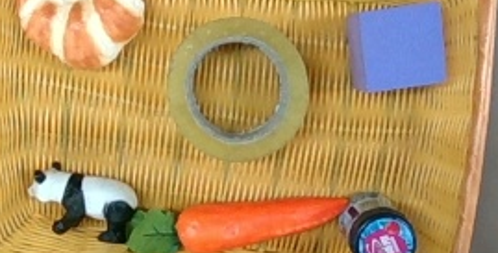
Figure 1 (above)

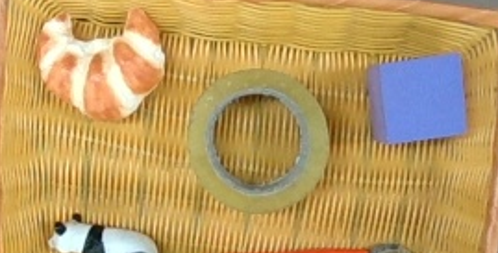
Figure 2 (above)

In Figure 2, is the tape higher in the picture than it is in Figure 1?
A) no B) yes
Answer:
A
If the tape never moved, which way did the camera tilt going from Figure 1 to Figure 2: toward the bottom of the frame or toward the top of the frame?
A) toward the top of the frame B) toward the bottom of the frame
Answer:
A
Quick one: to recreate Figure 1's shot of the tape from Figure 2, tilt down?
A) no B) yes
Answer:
B
